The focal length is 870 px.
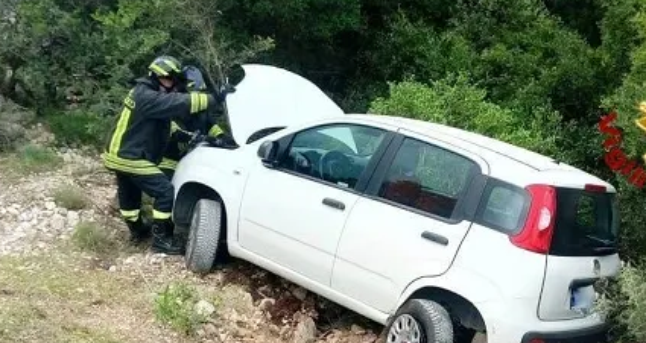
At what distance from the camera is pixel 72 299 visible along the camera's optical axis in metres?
6.23

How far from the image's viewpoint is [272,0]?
9984 millimetres

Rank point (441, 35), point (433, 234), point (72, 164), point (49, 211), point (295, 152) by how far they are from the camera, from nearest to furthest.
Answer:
point (433, 234) → point (295, 152) → point (49, 211) → point (72, 164) → point (441, 35)

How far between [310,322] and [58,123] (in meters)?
4.89

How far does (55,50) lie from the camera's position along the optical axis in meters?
10.3

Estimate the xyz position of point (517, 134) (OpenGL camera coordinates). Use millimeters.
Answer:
(1719, 330, -7607)

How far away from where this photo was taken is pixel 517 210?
526 cm

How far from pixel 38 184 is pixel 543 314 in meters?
5.34

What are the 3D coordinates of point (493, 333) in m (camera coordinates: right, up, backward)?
(1.04, -0.99, -5.23)

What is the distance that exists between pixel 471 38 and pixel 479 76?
1163 mm

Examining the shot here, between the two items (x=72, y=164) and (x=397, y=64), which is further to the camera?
(x=397, y=64)

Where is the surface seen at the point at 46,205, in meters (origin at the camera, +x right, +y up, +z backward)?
(-2.49, -0.31, -7.97)

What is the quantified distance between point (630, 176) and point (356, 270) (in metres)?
2.32

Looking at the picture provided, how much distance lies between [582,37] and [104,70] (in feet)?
20.0

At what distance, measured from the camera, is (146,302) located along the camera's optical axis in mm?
6334

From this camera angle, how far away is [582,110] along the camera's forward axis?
938cm

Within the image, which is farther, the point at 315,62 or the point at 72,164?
the point at 315,62

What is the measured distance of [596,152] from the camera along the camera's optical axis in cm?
786

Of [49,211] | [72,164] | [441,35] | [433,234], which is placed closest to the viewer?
[433,234]

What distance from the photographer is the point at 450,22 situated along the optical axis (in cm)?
1137

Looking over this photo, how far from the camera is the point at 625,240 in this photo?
6.47 meters

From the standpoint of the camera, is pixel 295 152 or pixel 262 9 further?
pixel 262 9

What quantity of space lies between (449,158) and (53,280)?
121 inches
